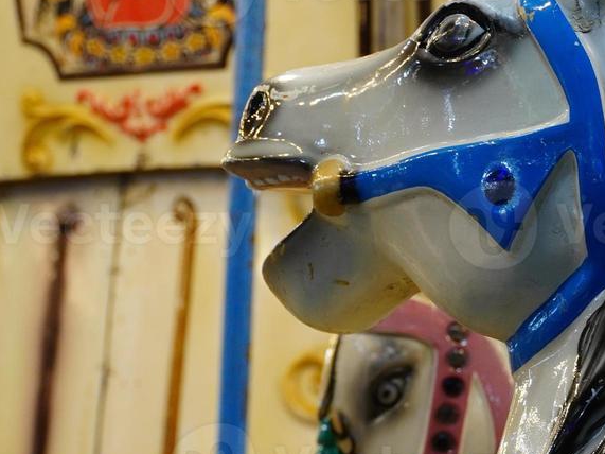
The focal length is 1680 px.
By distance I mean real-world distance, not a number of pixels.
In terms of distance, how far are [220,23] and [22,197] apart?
0.59m

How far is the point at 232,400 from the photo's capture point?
7.45 feet

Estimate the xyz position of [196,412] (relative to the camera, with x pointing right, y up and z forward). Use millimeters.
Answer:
(-212, -371, 3367)

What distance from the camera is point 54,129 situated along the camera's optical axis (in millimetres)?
3540

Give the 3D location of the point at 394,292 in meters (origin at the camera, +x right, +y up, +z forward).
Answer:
(0.06, -0.04, 1.03)

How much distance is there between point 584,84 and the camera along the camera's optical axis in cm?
90

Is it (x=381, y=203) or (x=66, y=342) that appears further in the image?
(x=66, y=342)

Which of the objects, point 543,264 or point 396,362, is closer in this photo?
point 543,264

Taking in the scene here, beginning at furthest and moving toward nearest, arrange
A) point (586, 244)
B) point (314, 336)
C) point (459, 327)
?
point (314, 336) → point (459, 327) → point (586, 244)

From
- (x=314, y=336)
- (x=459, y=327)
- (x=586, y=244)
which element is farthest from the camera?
(x=314, y=336)

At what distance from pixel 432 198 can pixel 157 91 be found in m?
2.56

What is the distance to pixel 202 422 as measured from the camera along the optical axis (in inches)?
132

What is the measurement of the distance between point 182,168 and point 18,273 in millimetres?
439

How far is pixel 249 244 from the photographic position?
231 centimetres

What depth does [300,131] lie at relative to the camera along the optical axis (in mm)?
988

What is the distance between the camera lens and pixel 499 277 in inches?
36.2

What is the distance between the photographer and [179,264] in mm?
3440

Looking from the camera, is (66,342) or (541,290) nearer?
(541,290)

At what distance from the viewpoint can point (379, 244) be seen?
0.98m

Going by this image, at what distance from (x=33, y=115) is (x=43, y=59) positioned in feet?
0.41

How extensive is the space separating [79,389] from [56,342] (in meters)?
0.12

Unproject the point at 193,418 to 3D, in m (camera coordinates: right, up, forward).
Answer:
(-0.22, -0.38, 3.37)

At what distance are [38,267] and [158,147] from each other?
38cm
